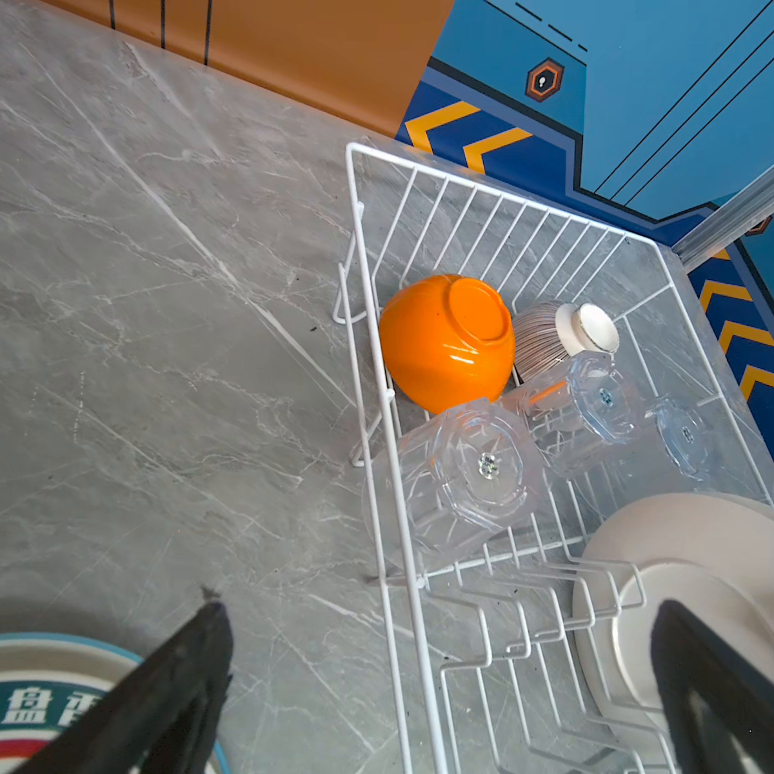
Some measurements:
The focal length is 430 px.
<question>fingers to the white plate at (725, 557) how far
(Unit: mm)</question>
<answer>258 millimetres</answer>
<question>What is the depth gap between the gripper fingertips and the orange bowl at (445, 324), along the approach direction only? (Unit: mm)</question>
<answer>228 millimetres</answer>
<question>Determine whether the gripper is lined up with the orange bowl to a tolerance of 30 millimetres.</question>
<answer>yes</answer>
